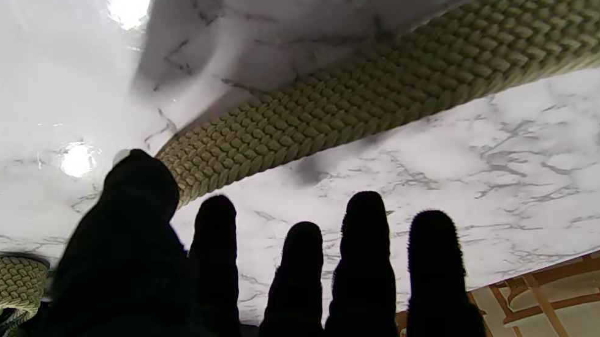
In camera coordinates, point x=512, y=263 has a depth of 14 in.
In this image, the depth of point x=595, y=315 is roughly 19 in.
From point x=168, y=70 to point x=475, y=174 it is 7 in.
